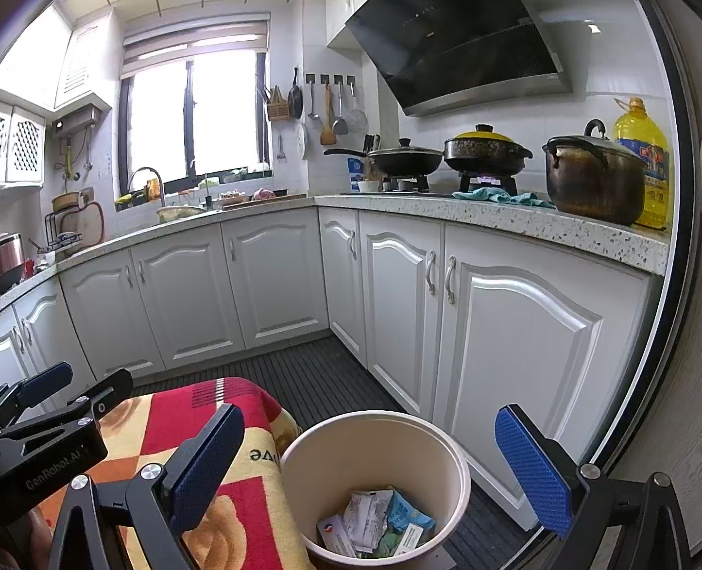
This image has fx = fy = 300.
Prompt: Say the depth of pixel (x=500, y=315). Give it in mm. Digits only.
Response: 525

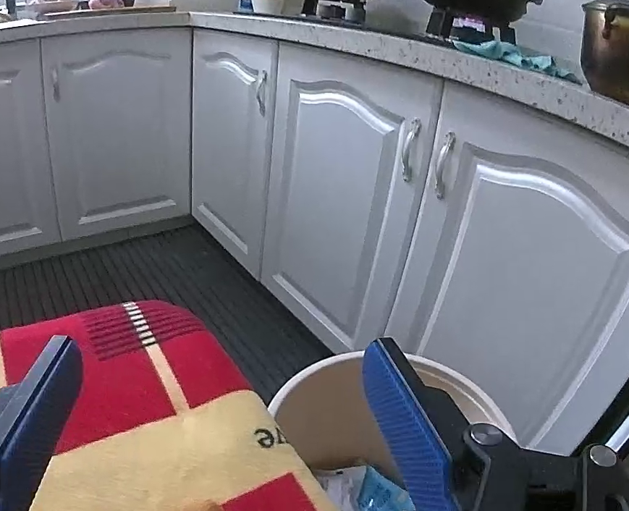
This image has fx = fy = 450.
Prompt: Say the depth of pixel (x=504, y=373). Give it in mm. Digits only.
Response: 678

